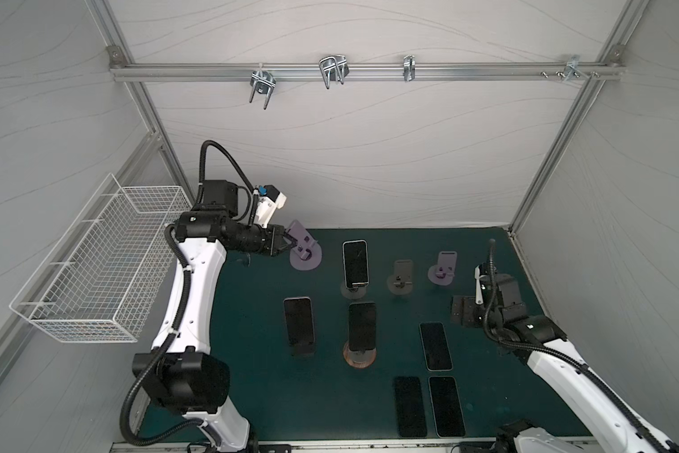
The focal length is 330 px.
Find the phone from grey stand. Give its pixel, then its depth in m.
(445, 397), 0.842 m
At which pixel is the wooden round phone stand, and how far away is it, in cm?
(364, 360), 90.8 cm
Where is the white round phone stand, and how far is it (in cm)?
(355, 292), 106.5 cm
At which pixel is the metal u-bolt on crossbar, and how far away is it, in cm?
(333, 66), 79.0 cm
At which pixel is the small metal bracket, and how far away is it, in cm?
(409, 72), 80.4 cm
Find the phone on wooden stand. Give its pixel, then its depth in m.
(362, 314), 0.825 m
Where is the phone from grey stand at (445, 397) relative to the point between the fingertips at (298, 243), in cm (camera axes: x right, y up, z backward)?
36.7, -39.1, -7.9
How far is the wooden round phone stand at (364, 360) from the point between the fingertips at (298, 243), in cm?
38.4
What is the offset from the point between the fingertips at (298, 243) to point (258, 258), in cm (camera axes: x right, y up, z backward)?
-7.0, -3.5, 7.9
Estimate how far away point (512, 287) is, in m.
0.61
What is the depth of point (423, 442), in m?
0.79
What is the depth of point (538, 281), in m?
1.16
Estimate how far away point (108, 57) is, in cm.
79.0
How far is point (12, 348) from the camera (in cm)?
52.1
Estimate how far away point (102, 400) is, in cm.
75.3
